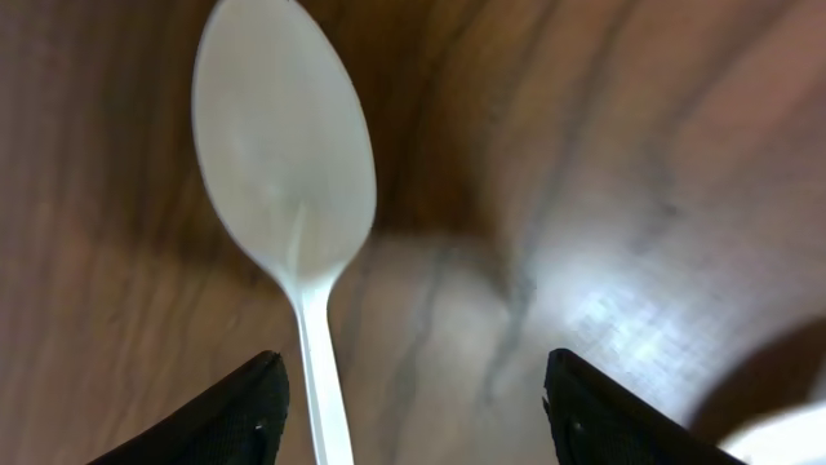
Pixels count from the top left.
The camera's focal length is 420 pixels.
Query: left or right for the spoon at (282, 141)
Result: Left.
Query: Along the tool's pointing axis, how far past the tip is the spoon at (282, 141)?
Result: 21 mm.
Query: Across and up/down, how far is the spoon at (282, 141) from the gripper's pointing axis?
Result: Left by 28 mm; up by 50 mm.
